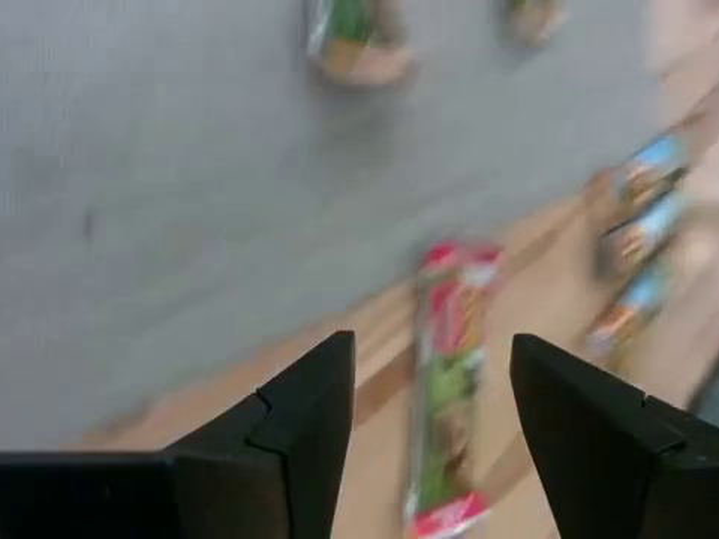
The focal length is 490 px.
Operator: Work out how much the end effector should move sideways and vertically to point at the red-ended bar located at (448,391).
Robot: Needs 13 mm right and 71 mm down to point at the red-ended bar located at (448,391).
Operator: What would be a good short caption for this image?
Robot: Gripper reaching toward a wrapped snack-like packet
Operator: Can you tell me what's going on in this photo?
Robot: A black gripper hovers over a long, colourful wrapped item on a light wooden surface, with more small packages scattered around and a grey area beside it, all rather blurry.
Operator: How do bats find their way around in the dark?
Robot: Many bats use echolocation, making high-pitched calls and listening for the echoes.
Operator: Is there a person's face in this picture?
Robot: No, there isn't.
